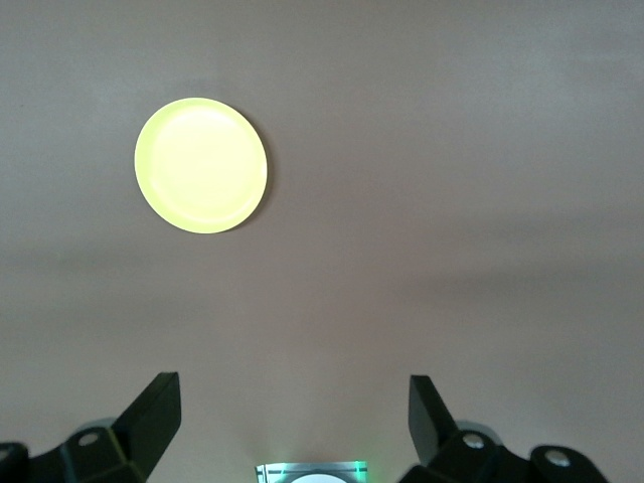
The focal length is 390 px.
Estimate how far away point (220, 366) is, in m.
0.64
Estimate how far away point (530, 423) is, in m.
0.65
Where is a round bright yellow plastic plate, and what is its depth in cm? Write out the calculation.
Location: (199, 156)
Edge pixels: (151, 116), (249, 214)
Size in pixels = sqrt((249 - 151)**2 + (214 - 116)**2) = 139 px
Physical size ~ 18.4 cm
Depth = focal length * physical size / size in pixels = 390 * 18.4 / 139 = 51.6 cm
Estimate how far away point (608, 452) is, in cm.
65.9
